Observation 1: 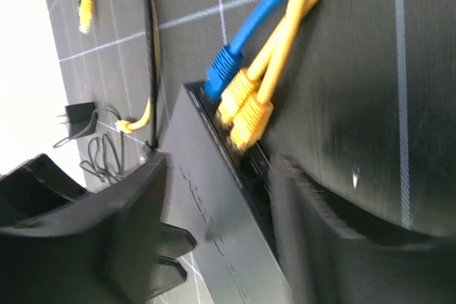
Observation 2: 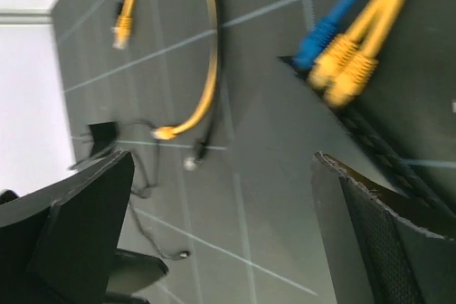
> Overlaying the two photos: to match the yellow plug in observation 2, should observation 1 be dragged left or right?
right
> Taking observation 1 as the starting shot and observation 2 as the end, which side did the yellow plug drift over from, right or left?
left
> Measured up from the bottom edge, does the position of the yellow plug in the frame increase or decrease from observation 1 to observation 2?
increase
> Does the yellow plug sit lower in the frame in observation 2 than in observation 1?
no
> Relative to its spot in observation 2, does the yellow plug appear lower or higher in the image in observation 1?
lower
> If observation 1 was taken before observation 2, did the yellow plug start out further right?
no
